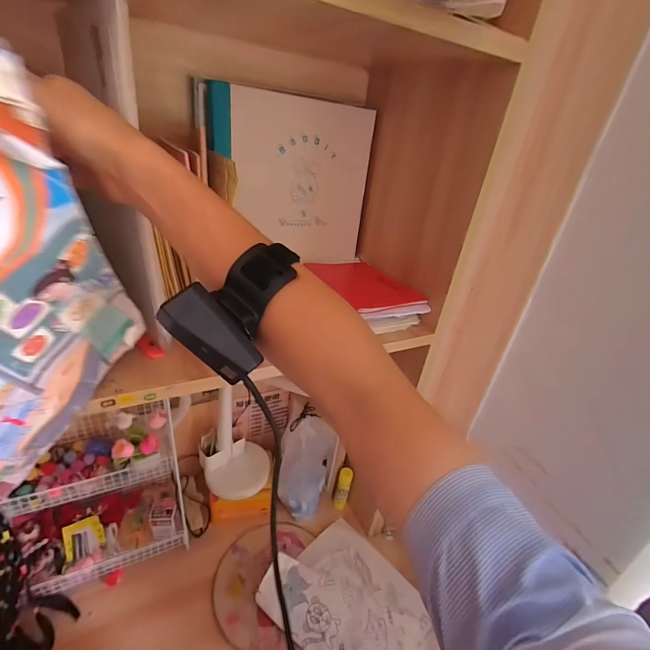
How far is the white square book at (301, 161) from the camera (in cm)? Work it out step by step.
Edges: (306, 96), (306, 262)
Actual span ≈ 27.1 cm
Span in pixels = 262 - 96 = 166 px
Focal length ≈ 360 px
Depth = focal length × actual span / span in pixels = 360 × 27.1 / 166 = 58.8 cm
